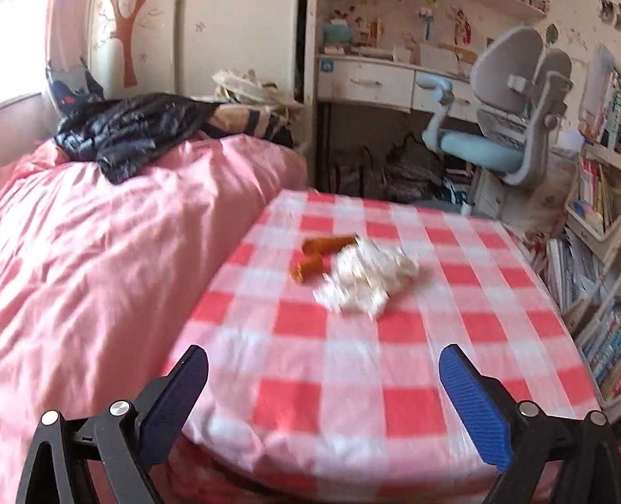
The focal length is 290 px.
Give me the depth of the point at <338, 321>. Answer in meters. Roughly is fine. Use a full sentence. The depth of the point at <338, 321> is 0.31 m.
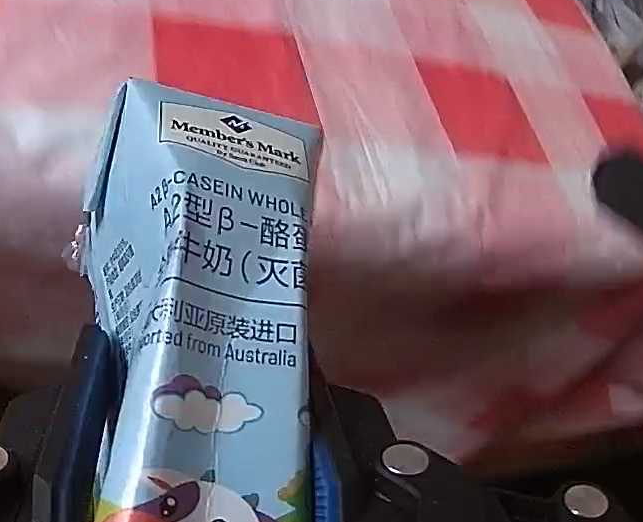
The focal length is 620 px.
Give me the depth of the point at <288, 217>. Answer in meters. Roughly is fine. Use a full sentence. The depth of the point at <288, 217> is 0.12 m.
